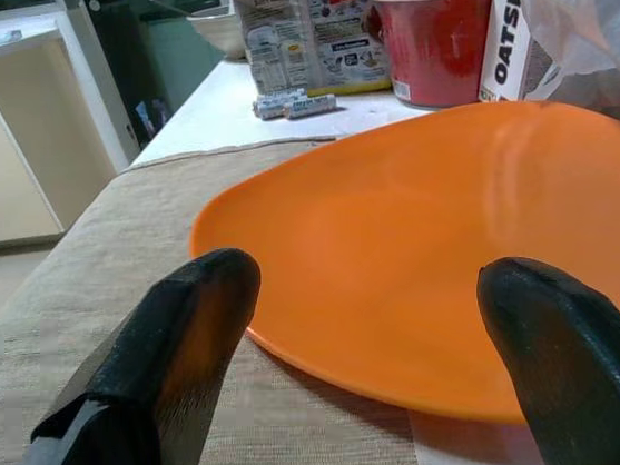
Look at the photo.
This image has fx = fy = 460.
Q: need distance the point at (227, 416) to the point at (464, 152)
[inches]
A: 7.9 inches
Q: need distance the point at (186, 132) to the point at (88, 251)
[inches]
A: 7.4 inches
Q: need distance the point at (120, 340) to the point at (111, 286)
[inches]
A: 6.1 inches
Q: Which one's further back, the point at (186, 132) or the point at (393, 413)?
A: the point at (186, 132)
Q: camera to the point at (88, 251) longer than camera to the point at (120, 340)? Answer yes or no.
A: yes
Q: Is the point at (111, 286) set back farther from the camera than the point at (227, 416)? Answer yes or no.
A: yes
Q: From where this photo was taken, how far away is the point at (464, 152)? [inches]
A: 10.3 inches
